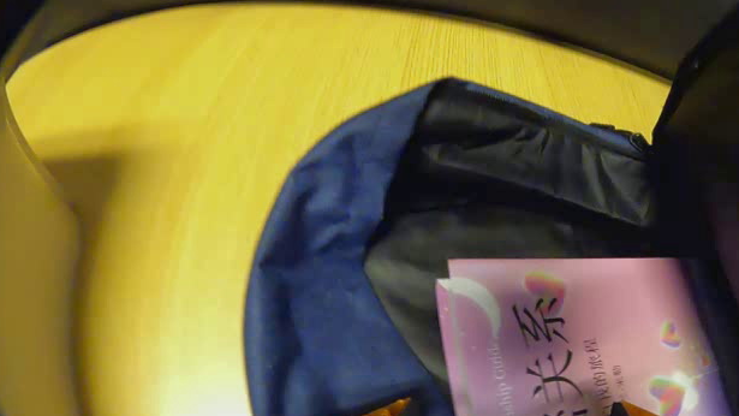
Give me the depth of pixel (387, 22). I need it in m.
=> Around 0.319 meters.
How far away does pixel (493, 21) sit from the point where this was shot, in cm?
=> The camera is 33.1 centimeters from pixel (493, 21).
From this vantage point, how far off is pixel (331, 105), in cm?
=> Around 27.3 centimeters.
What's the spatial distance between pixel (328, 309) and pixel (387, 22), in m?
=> The distance is about 0.283 meters.
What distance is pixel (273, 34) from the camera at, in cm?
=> Depth: 30.4 centimeters.
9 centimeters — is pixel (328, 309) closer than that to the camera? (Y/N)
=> N
